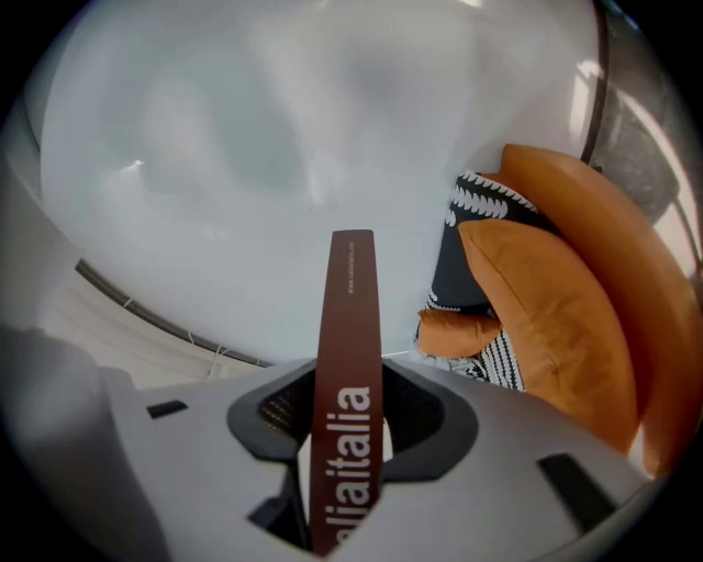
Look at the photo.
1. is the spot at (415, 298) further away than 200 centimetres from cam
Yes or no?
no
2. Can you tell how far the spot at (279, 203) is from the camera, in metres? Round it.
0.36 metres
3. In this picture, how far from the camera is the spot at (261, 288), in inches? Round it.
25 inches
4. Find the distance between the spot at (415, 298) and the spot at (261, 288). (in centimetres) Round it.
70 centimetres
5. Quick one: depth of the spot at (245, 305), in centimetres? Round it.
75 centimetres
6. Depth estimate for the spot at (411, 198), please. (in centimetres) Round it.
37 centimetres
